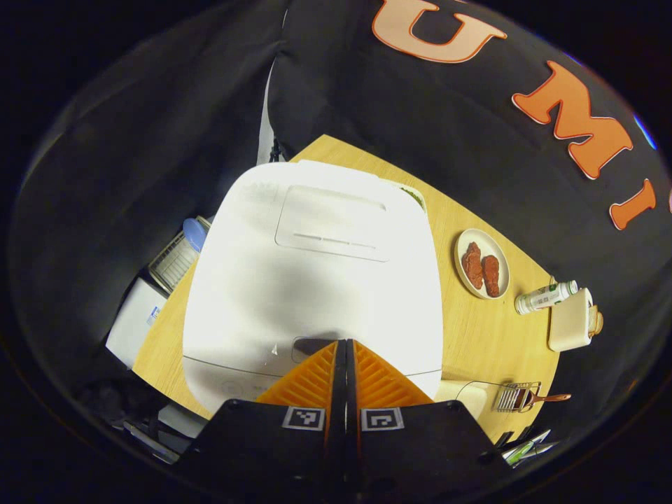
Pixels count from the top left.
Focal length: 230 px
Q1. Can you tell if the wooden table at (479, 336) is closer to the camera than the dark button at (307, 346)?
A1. Nope

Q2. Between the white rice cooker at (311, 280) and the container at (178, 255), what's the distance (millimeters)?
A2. Roughly 955 millimeters.

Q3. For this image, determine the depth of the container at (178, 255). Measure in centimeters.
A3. Approximately 83.9 centimeters.

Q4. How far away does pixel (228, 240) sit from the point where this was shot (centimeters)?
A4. I'd estimate 18.4 centimeters.

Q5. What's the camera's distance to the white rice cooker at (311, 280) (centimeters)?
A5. It's roughly 19.1 centimeters from the lens.

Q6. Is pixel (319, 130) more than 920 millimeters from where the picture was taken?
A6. Nope

